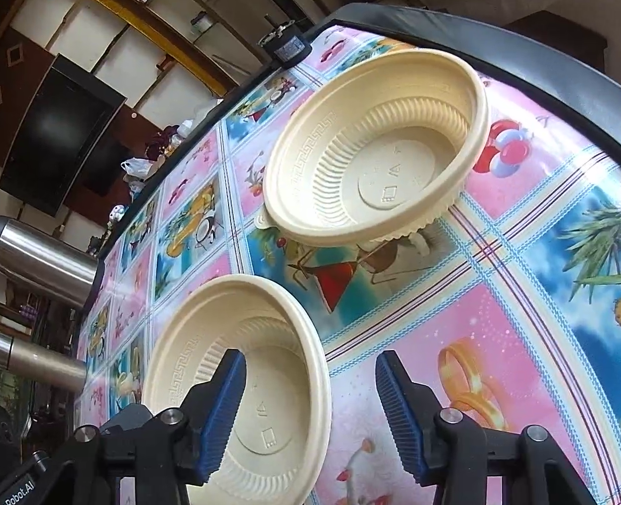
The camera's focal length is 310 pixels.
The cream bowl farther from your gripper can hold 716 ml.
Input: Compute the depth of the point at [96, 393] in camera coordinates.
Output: 35.4 centimeters
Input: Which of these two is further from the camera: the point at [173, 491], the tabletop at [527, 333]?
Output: the tabletop at [527, 333]
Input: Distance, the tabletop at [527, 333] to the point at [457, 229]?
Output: 6.6 centimeters
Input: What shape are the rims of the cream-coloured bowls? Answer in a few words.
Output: Round or oval
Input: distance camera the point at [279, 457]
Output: 15.0 centimeters
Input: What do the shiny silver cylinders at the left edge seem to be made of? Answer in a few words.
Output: Polished metal
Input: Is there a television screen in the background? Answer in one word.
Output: Yes
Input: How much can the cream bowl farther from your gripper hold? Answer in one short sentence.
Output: It can hold 716 ml.
